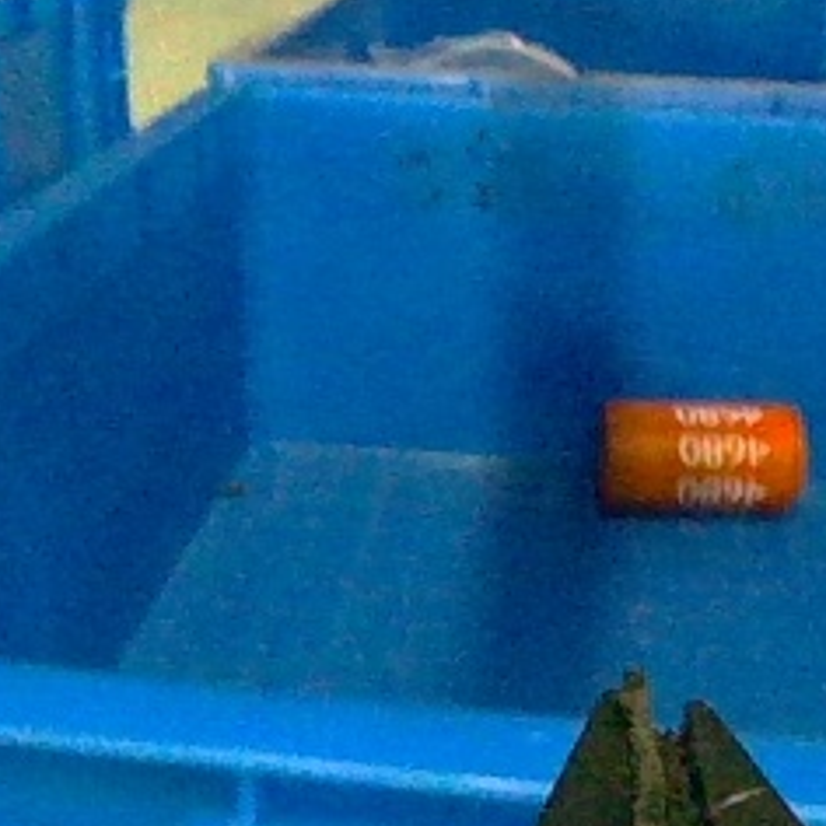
1. Hey, can you tell me if the orange cap at 677,456 is narrower than 4 inches?
Yes.
2. In image coordinates, must the orange cap at 677,456 move up or down to reach the deep blue container at 29,722?
down
3. Imagine the robot picked up the deep blue container at 29,722 and placed it at the orange cap at 677,456. Would it have moved the object closer to the camera or farther from the camera?
farther
4. is the deep blue container at 29,722 left or right of the orange cap at 677,456 in this picture?
left
